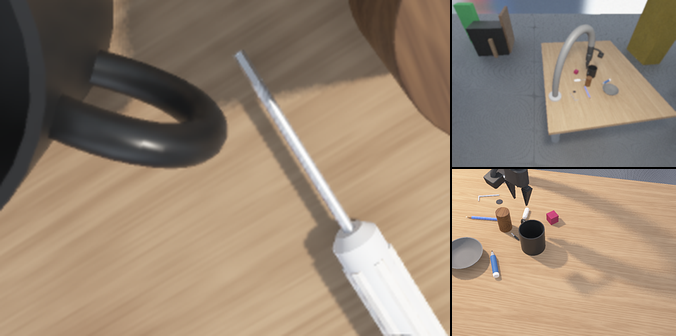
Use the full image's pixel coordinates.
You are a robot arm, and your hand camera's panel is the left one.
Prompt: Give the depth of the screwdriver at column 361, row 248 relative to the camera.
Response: ~249 millimetres

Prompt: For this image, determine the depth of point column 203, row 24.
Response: ~244 millimetres

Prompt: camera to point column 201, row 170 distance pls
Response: ~258 millimetres

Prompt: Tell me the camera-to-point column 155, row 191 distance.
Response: ~261 millimetres

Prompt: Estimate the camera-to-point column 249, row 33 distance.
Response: ~244 millimetres

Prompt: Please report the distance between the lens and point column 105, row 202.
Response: ~262 millimetres

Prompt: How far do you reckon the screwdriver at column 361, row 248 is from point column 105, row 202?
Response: ~76 millimetres

